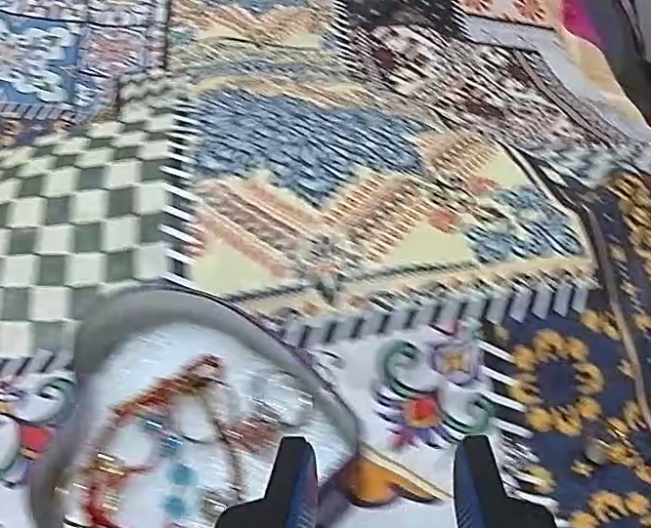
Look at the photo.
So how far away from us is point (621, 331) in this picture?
~0.236 m.
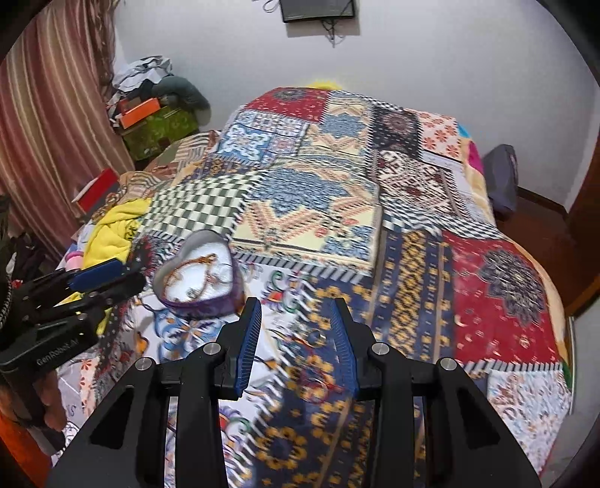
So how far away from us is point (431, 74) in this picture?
~0.835 m.
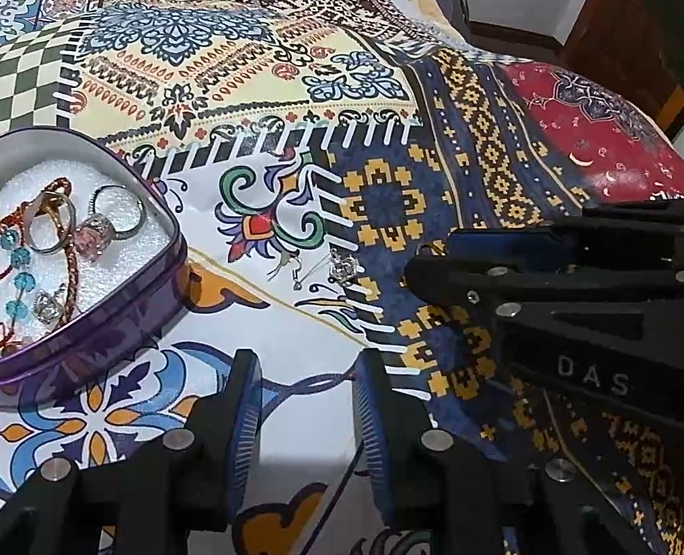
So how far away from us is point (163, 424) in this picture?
~0.112 m.
